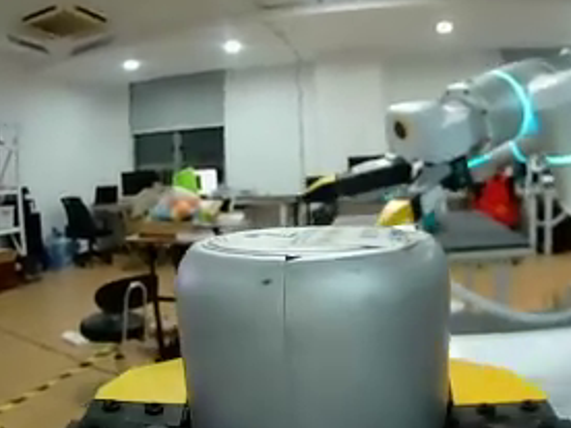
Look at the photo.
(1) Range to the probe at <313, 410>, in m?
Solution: 0.066 metres
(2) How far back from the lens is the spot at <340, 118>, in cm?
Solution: 494.6 centimetres
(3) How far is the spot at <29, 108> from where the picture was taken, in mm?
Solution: 4480 millimetres
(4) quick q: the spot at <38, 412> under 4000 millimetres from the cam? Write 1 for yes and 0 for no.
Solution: 1
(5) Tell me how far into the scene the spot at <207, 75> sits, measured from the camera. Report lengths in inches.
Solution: 207.9 inches
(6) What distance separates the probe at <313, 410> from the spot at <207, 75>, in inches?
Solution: 220.2 inches
